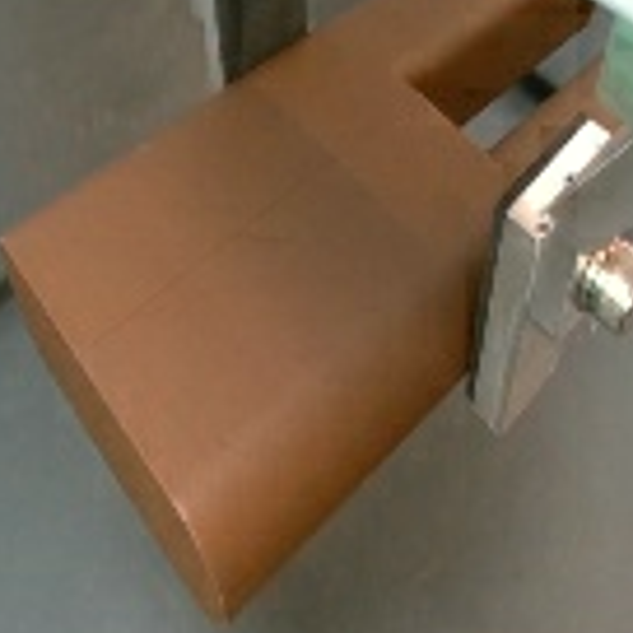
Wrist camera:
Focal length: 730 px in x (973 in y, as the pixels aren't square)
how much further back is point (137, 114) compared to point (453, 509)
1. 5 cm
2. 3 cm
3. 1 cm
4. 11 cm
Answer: 1.
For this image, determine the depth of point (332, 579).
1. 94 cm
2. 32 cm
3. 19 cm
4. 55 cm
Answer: 3.
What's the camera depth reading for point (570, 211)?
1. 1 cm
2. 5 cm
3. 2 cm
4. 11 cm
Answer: 4.
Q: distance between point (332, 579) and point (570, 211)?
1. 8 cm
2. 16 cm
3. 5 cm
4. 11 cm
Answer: 4.
